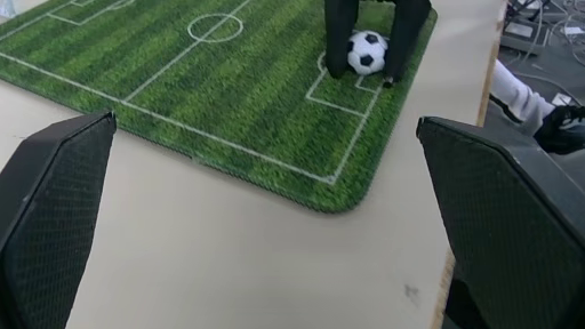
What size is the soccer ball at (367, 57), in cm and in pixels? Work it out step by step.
Physical span ≈ 2.2 cm
Endpoints: (367, 31), (367, 74)
Apparent span = 74 - 31 = 43 px
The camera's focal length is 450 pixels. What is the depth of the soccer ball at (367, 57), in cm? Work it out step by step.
Depth = focal length · physical span / apparent span = 450 · 2.2 / 43 = 23.0 cm
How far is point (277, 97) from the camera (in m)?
0.210
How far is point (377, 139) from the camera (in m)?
0.185
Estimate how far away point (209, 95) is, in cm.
21.2
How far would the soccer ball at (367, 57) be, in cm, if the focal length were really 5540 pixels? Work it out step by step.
Depth = focal length · physical span / apparent span = 5540 · 2.2 / 43 = 283.4 cm
